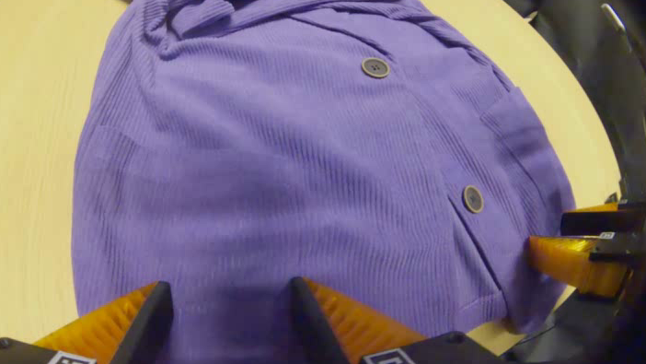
Comparing the point at (381, 46) and the garment at (285, 153), the more distant object is the point at (381, 46).
Along the camera's viewing axis, the point at (422, 160) is 18.6 centimetres out.
In this image, the depth of the point at (120, 352) is roughly 6.6 centimetres.
The image puts the point at (385, 326) at a depth of 10.6 centimetres.
